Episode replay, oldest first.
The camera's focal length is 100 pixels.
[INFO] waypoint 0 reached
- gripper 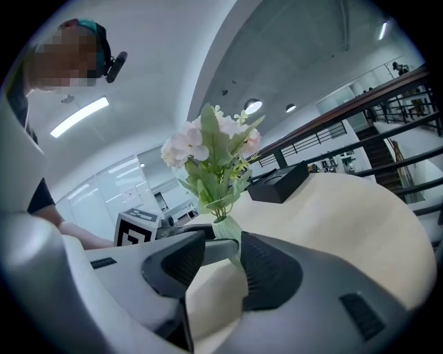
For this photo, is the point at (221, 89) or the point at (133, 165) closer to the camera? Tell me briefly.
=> That's the point at (133, 165).
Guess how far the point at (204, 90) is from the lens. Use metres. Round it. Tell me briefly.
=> 1.2 m or so.
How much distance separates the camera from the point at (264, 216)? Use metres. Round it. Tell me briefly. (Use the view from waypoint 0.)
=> Close to 0.4 m.
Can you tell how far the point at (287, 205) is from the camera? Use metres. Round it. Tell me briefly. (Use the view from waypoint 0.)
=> 0.3 m.
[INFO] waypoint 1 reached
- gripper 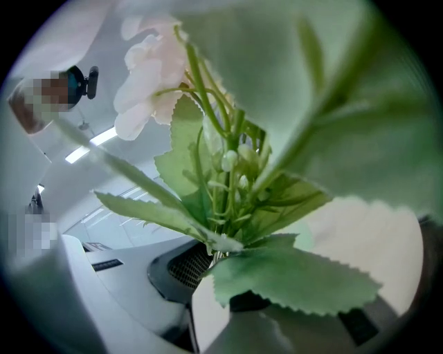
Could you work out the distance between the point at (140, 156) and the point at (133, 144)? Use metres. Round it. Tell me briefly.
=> I get 0.3 m.
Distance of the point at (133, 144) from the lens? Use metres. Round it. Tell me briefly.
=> I'd say 2.1 m.
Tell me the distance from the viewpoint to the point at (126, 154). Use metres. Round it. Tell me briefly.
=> That's 2.1 m.
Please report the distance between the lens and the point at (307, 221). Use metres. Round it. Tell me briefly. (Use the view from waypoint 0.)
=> That's 0.2 m.
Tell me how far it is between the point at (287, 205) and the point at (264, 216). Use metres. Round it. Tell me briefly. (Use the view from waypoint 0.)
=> It comes to 0.1 m.
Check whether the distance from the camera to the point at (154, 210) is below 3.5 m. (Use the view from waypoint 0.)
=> Yep.
